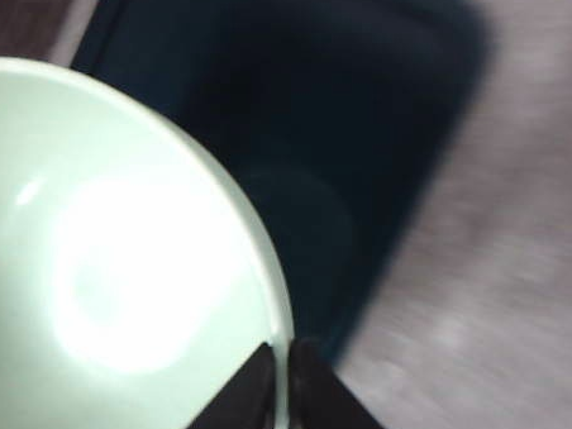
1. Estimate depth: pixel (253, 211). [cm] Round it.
~12 cm.
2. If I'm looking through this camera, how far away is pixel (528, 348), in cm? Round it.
~22 cm.
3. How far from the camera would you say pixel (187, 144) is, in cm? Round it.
~12 cm.
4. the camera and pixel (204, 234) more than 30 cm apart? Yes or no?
No.
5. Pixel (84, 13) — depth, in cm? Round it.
~25 cm.
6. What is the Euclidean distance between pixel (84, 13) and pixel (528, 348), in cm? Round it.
~23 cm.
